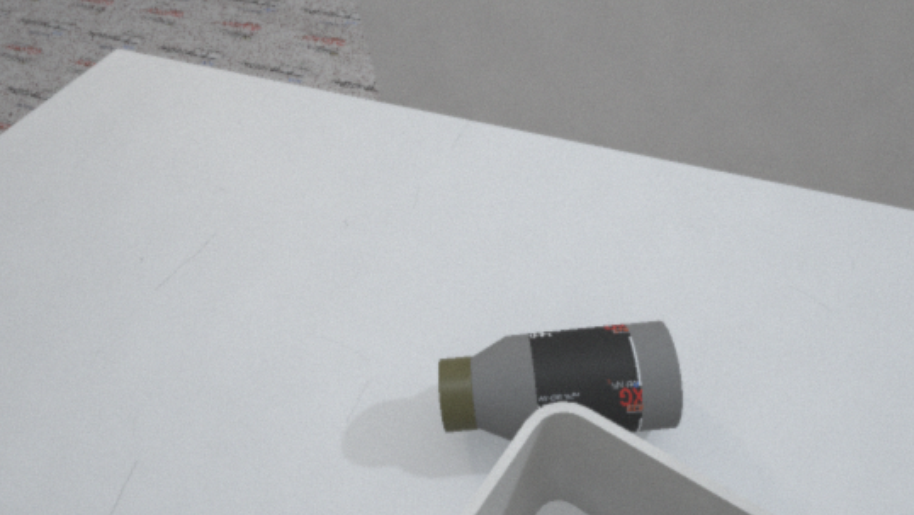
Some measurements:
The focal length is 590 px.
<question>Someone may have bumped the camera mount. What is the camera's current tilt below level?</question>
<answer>around 49 deg</answer>
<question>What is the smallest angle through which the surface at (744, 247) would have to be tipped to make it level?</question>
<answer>around 0 deg</answer>
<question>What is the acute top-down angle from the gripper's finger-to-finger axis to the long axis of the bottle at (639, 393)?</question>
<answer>around 5 deg</answer>
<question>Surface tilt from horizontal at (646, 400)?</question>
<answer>around 52 deg</answer>
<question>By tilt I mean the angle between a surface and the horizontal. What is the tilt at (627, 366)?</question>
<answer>around 16 deg</answer>
